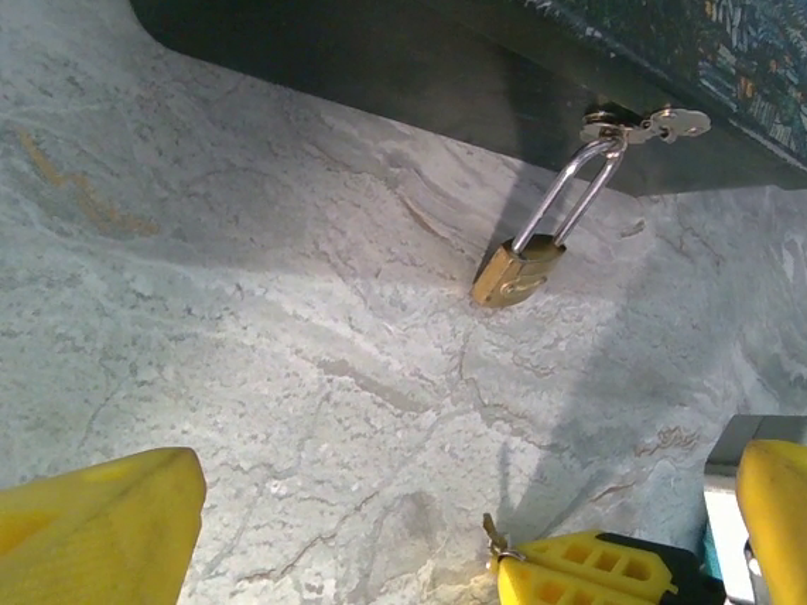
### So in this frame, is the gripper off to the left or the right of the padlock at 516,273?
Left.

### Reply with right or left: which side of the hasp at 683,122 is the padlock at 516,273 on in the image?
Left.

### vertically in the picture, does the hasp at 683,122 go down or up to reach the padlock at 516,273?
Down.

